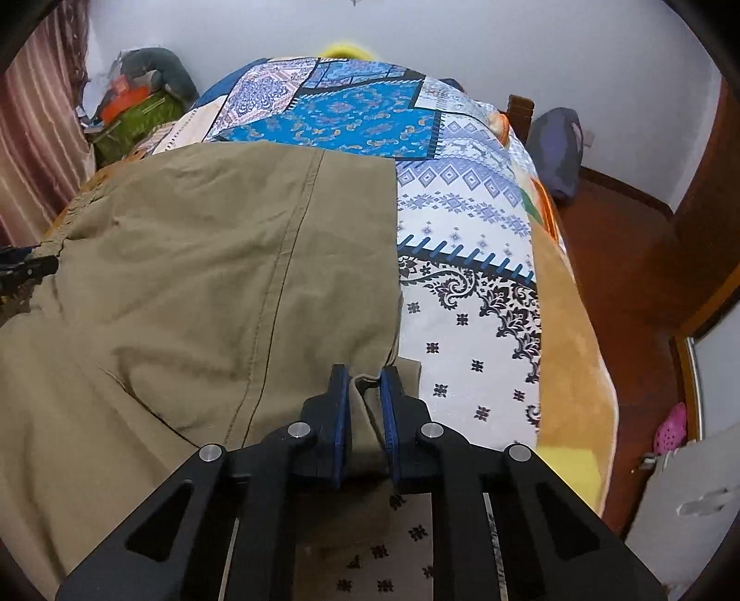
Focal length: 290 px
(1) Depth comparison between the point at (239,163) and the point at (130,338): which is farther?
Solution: the point at (239,163)
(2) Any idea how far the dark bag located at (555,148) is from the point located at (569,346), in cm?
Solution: 122 cm
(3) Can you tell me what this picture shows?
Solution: A two-fingered black gripper pinches the edge of an olive-tan cloth garment lying on a bed with a blue and white patterned cover, in a room with a reddish-brown floor and pale walls.
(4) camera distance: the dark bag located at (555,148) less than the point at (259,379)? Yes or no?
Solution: no
